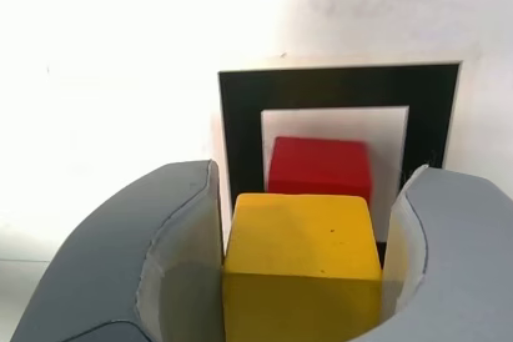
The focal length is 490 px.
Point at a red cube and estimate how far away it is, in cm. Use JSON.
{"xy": [321, 166], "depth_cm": 19.7}
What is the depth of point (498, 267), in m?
0.073
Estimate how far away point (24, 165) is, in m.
0.254
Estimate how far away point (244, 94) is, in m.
0.212
